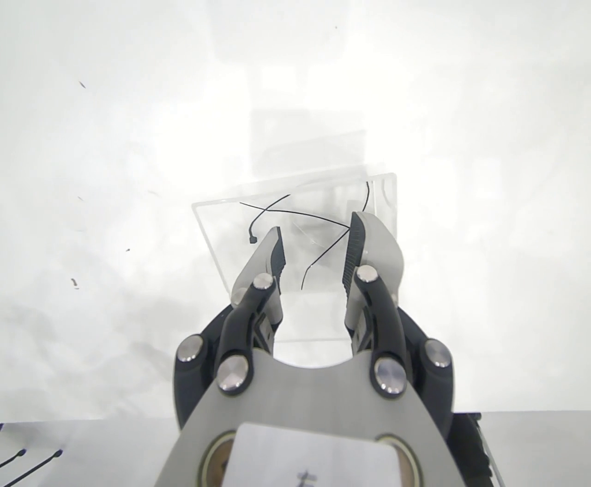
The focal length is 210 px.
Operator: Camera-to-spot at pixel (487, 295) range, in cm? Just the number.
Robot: 14.9
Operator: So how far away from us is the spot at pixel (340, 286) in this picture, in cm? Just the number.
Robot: 15.8
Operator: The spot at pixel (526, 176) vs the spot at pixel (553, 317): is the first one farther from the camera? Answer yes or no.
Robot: No.
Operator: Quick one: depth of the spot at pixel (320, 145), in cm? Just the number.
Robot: 12.0
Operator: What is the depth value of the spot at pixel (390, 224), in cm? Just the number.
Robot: 13.5
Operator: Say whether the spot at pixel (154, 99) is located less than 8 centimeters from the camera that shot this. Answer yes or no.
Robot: No.
